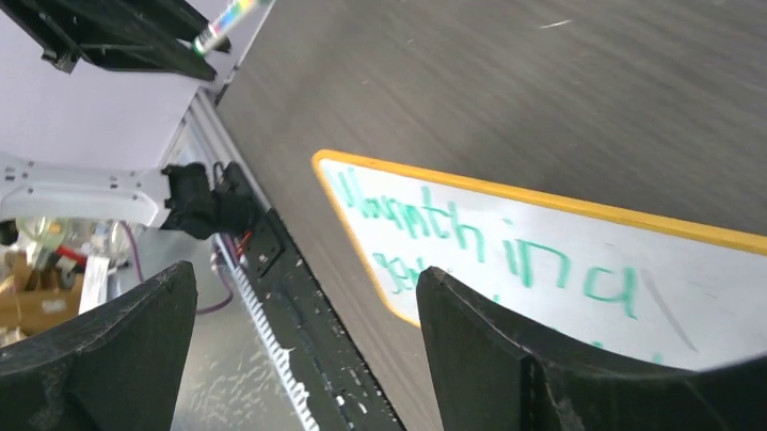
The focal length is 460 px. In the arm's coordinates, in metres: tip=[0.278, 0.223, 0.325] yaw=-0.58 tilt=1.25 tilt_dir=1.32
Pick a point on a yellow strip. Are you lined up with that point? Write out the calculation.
Yellow strip: at (734, 239)
Going straight down, the gripper lands at: (579, 306)
Gap right in the picture ≈ 0.103 m
Gap up in the picture ≈ 0.015 m
Picture right, in the arm's axes = (cos(yaw), sin(yaw)) = (cos(-0.58), sin(-0.58)) = (0.836, -0.548)
Picture up, in the arm's axes = (-sin(yaw), cos(yaw)) = (0.548, 0.836)
Move = gap right × picture right + gap up × picture up = 0.103 × (0.836, -0.548) + 0.015 × (0.548, 0.836) = (0.094, -0.044) m
Goal = tip + move = (0.278, 0.223) + (0.094, -0.044) = (0.372, 0.179) m
Distance to move = √(0.094² + (-0.044)²) = 0.104 m
Lined up (within 0.02 m)? 0.104 ≥ 0.02, so no
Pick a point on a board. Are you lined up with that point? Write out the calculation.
Board: at (649, 284)
Going straight down, the gripper lands at: (579, 306)
Gap right in the picture ≈ 0.070 m
Gap up in the picture ≈ 0.003 m
Picture right, in the arm's axes = (cos(yaw), sin(yaw)) = (cos(-0.58), sin(-0.58)) = (0.836, -0.548)
Picture up, in the arm's axes = (-sin(yaw), cos(yaw)) = (0.548, 0.836)
Move = gap right × picture right + gap up × picture up = 0.070 × (0.836, -0.548) + 0.003 × (0.548, 0.836) = (0.060, -0.036) m
Goal = tip + move = (0.278, 0.223) + (0.060, -0.036) = (0.338, 0.187) m
Distance to move = √(0.060² + (-0.036)²) = 0.070 m
Lined up (within 0.02 m)? 0.070 ≥ 0.02, so no
